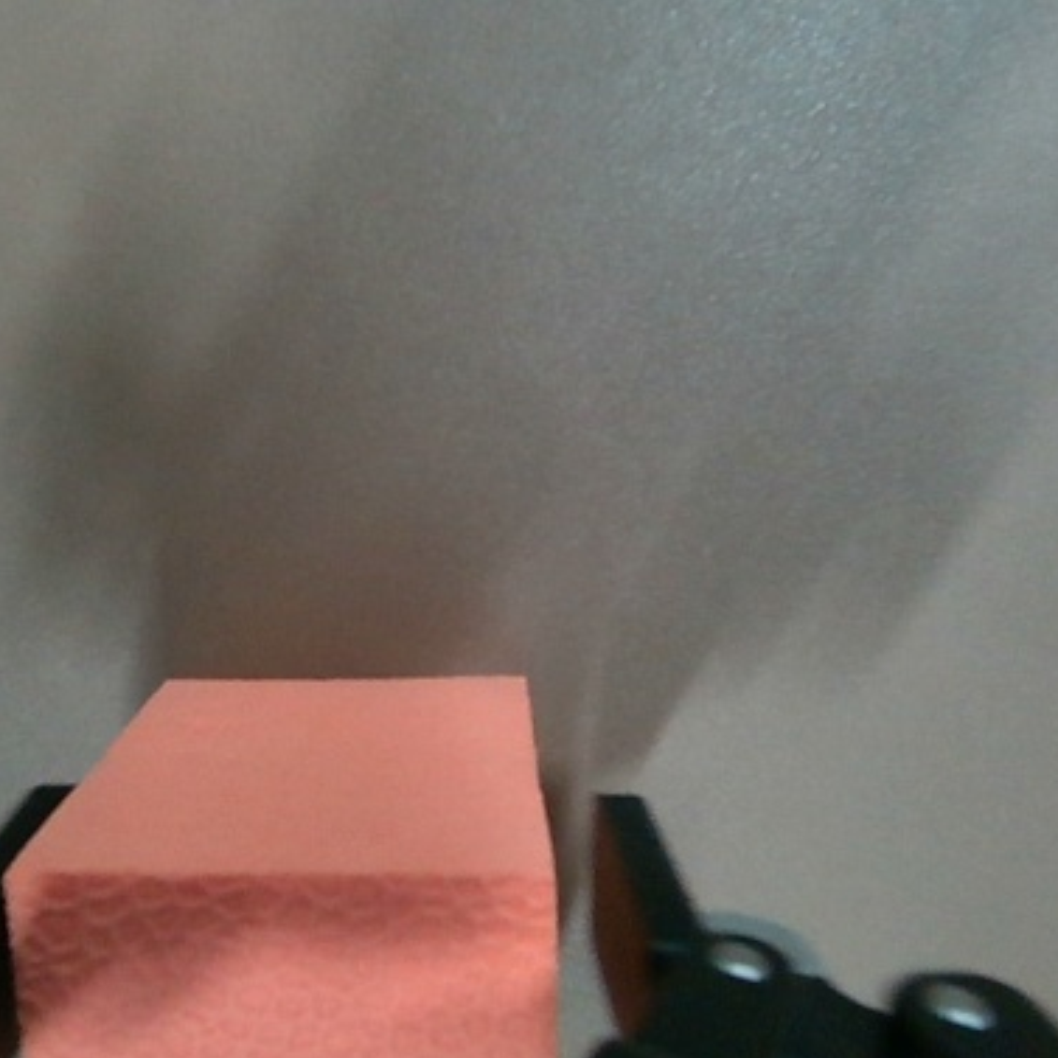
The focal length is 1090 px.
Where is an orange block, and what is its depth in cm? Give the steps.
Location: (282, 910)
Opposite edges: (9, 906), (554, 897)
Apparent size = sqrt((554 - 9)^2 + (906 - 897)^2) = 545 px
True size ≈ 5.8 cm
Distance = focal length * true size / apparent size = 1090 * 5.8 / 545 = 11.6 cm
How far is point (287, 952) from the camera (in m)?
0.114
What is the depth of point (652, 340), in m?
0.166
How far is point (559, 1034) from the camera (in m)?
0.180
